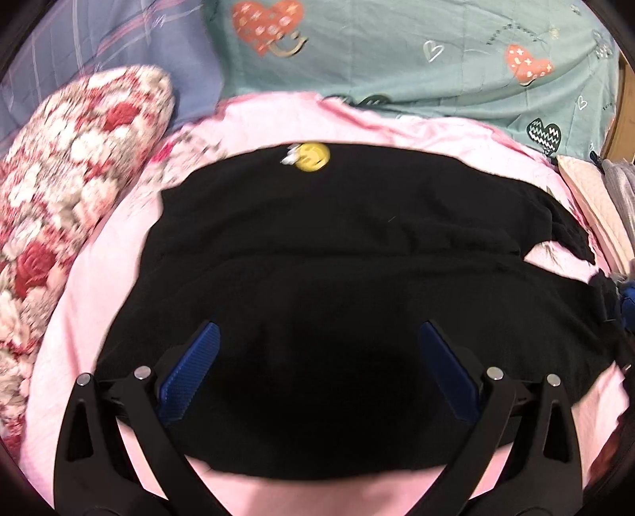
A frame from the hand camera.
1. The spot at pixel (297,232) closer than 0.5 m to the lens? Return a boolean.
True
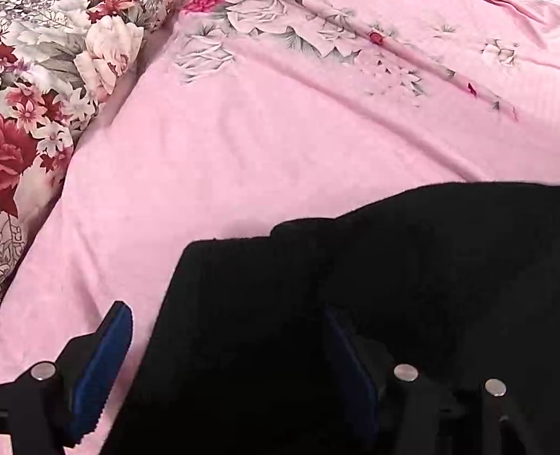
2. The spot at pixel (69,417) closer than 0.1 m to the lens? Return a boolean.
True
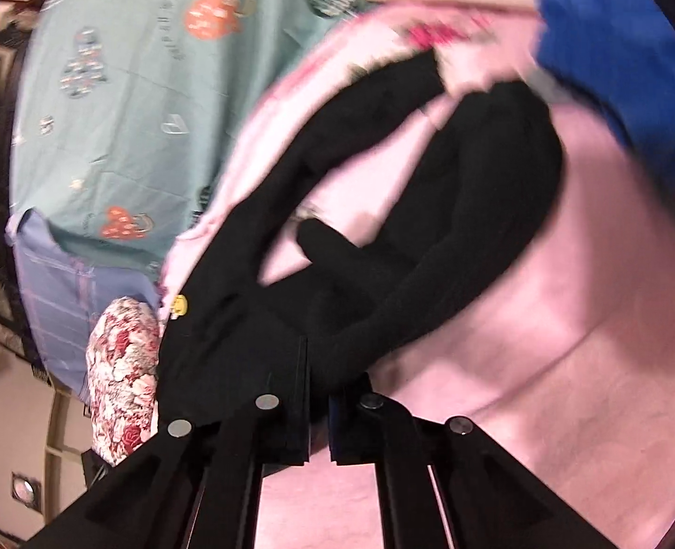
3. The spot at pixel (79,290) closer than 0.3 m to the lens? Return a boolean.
False
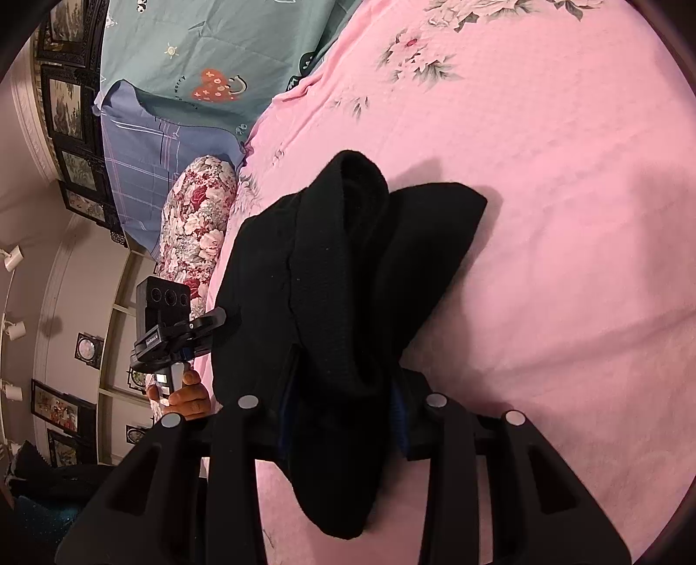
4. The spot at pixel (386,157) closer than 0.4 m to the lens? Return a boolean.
True
